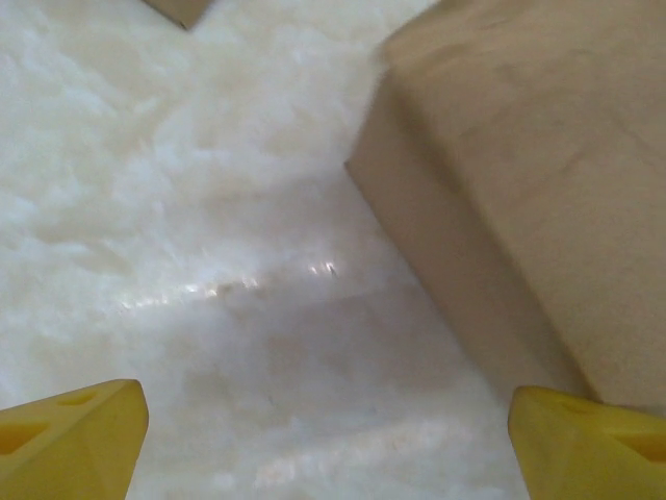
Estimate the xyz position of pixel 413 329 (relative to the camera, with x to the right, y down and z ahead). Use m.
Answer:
(0.051, 0.044, 0.237)

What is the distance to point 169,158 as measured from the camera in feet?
0.730

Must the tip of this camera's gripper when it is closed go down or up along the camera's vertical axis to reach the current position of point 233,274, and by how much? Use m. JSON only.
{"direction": "up", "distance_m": 0.023}

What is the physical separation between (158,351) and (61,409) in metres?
0.155

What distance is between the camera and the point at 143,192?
0.725 feet

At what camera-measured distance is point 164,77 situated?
0.222m

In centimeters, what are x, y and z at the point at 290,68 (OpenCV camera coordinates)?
(-2.0, -10.4, 22.9)

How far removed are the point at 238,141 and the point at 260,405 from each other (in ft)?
0.484

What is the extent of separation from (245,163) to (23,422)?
0.175 metres

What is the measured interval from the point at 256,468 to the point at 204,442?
0.033m

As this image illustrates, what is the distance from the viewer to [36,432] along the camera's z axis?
0.071 meters

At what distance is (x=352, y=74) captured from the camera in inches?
9.15

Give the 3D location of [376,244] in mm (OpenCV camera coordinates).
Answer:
(29, -5, 234)

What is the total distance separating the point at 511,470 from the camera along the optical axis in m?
0.243

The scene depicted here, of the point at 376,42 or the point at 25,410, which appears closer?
the point at 25,410

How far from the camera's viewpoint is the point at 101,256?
0.219m

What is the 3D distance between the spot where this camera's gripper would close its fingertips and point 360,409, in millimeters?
152

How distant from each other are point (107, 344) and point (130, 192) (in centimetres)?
8.3

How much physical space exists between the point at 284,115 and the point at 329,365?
0.143 meters

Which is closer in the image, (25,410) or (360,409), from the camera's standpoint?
(25,410)

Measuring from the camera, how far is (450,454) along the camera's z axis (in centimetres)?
23.9

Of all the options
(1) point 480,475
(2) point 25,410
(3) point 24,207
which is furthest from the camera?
(1) point 480,475

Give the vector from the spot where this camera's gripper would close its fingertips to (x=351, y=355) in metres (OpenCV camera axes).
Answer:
(0.013, 0.024, 0.139)

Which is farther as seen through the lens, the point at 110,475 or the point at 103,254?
the point at 103,254

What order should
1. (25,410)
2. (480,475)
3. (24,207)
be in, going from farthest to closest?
(480,475), (24,207), (25,410)

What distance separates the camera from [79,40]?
217 mm

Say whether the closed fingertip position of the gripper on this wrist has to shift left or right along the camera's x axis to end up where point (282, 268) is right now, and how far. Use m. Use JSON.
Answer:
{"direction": "left", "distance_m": 0.025}
